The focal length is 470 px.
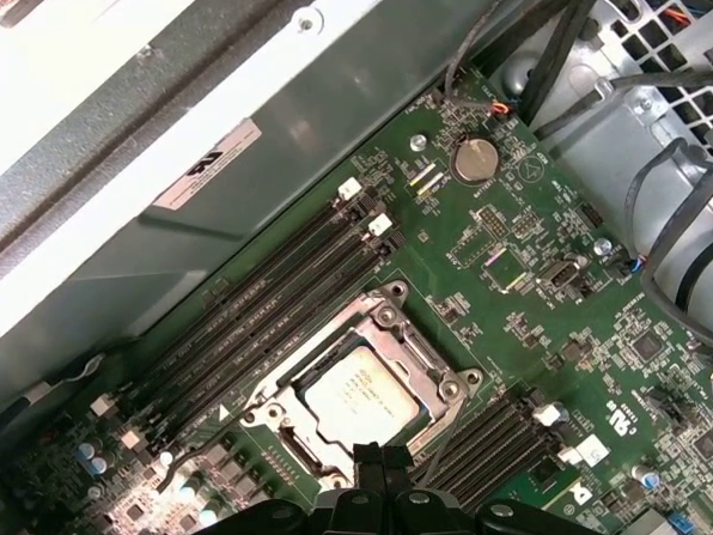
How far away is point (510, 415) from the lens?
8.81 inches

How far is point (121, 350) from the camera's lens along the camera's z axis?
220mm

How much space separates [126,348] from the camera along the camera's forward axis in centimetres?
22.3

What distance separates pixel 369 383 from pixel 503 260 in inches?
3.39

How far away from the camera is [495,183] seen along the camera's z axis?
225mm

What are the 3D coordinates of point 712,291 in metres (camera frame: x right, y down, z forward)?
(0.182, 0.012, 0.240)

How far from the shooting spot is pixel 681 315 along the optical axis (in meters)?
0.220

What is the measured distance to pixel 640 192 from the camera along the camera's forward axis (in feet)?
0.787

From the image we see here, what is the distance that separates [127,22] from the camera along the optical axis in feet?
0.776

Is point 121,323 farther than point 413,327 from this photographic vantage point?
No

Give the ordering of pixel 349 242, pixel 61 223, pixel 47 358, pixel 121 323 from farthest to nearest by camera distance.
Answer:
1. pixel 349 242
2. pixel 121 323
3. pixel 47 358
4. pixel 61 223

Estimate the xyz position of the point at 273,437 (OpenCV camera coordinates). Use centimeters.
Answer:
(-4.0, 8.2, 22.6)

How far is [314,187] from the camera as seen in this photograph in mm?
222

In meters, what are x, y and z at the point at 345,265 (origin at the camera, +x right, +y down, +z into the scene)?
(-0.005, -0.001, 0.222)

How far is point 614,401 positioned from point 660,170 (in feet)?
0.388

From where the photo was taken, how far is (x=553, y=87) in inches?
9.51

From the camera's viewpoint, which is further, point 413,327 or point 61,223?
point 413,327

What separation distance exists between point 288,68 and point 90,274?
0.083 metres

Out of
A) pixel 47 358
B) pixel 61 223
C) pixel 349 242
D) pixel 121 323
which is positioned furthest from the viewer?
pixel 349 242

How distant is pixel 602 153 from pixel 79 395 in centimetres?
28.6

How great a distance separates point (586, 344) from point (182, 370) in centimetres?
19.4

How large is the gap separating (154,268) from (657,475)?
0.791ft

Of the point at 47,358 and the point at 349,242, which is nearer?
the point at 47,358
